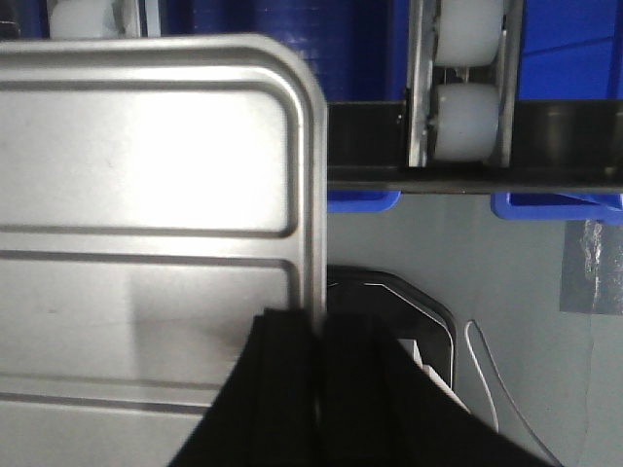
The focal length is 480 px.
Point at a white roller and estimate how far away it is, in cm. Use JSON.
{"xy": [470, 23], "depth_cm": 18.9}
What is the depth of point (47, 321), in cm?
14.1
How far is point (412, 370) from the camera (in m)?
0.090
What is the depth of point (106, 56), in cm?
11.9
